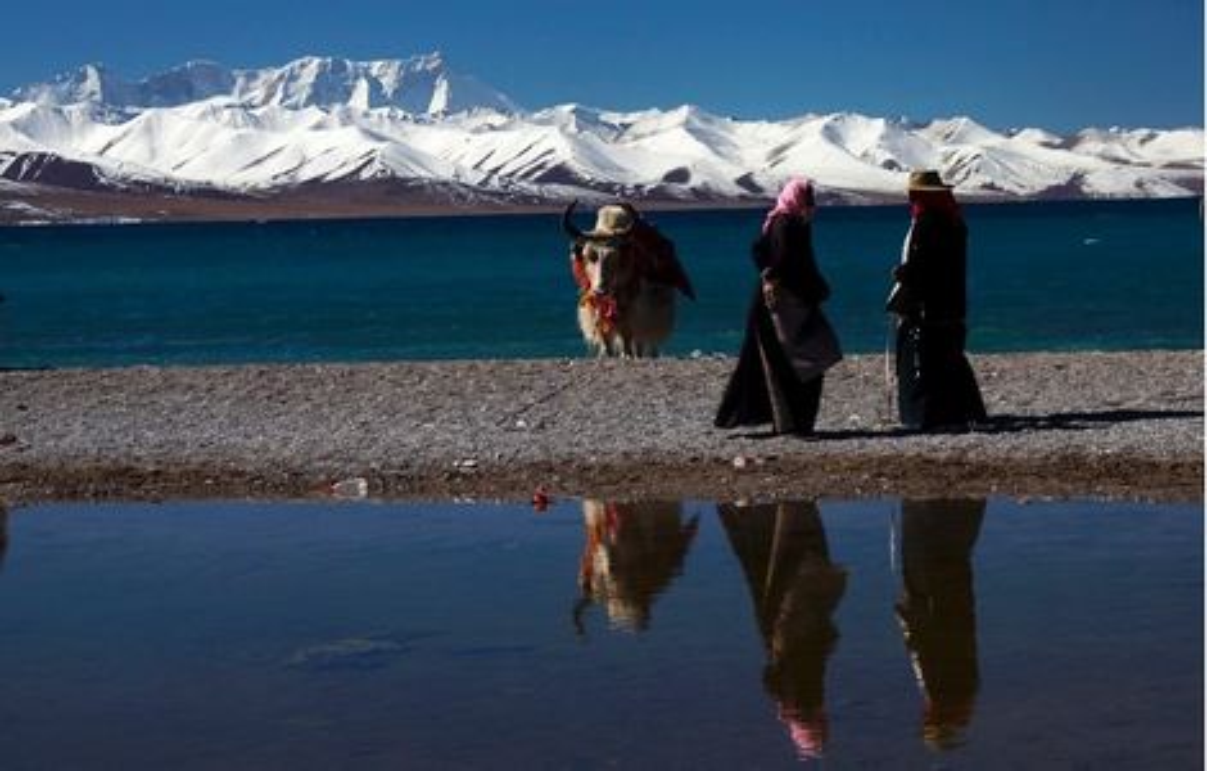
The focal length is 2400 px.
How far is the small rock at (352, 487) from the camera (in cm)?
950.0
